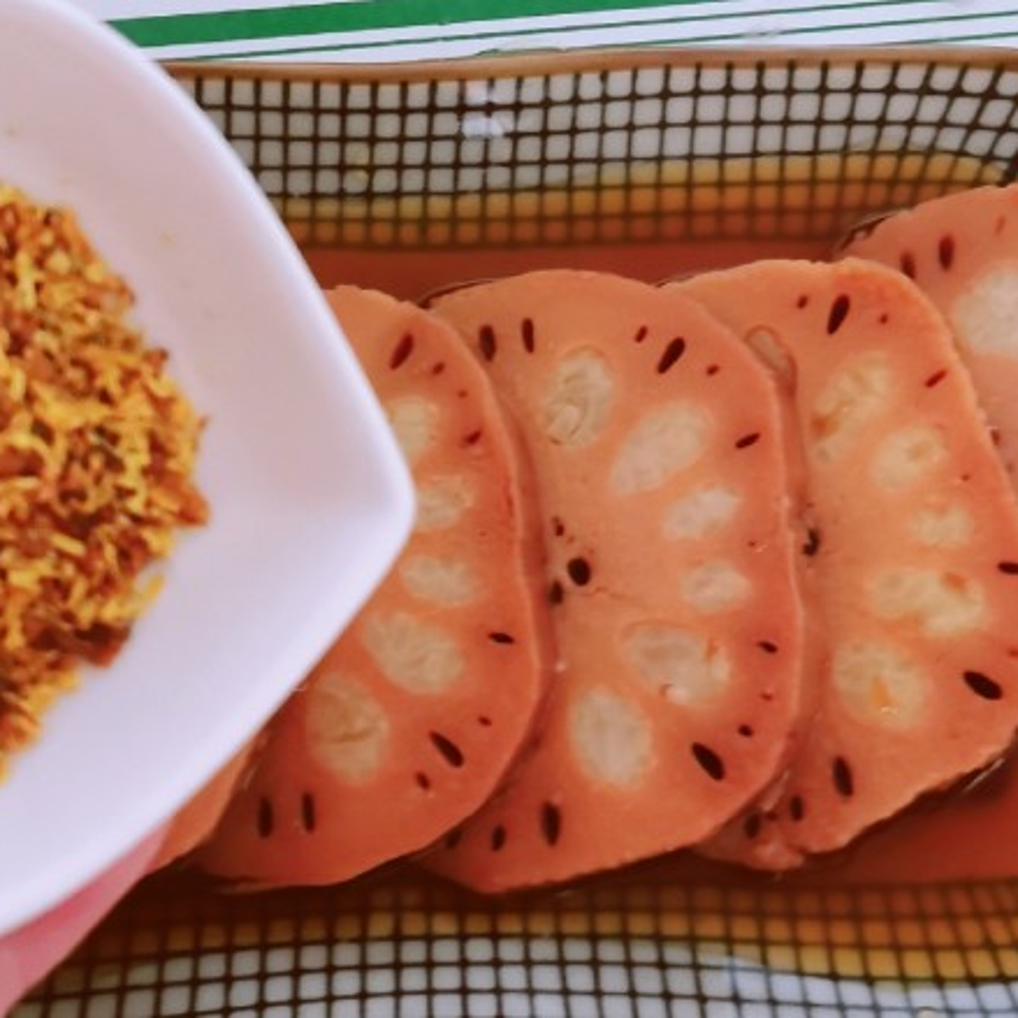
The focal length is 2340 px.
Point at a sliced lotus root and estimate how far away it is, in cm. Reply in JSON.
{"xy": [638, 573], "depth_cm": 25.1}
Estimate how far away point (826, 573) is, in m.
0.255
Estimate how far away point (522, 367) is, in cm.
25.8
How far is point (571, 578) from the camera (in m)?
0.254
